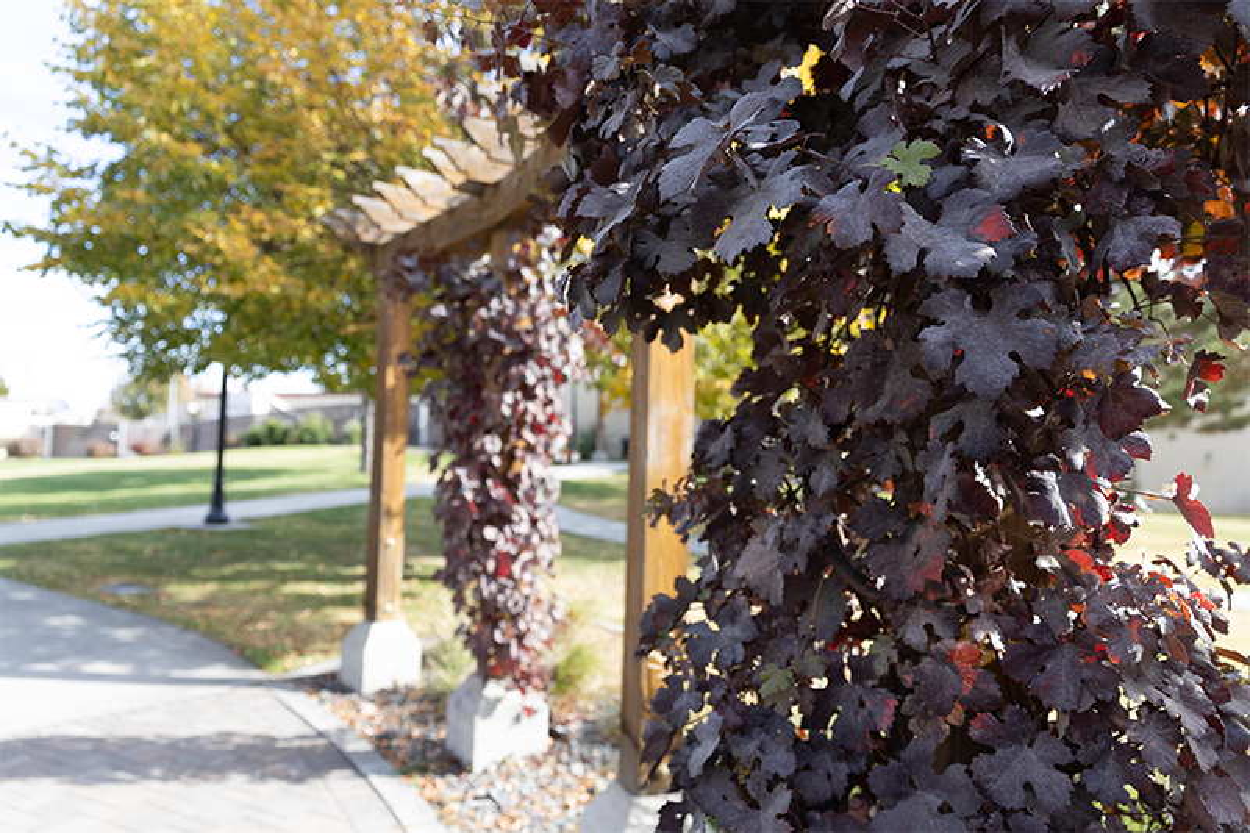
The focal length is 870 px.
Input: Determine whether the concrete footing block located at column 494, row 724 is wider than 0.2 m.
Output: Yes
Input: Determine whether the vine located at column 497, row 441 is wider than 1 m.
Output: No
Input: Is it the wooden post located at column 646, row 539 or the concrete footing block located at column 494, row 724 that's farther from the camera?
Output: the concrete footing block
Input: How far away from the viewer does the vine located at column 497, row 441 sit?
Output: About 3.83 m from the camera.
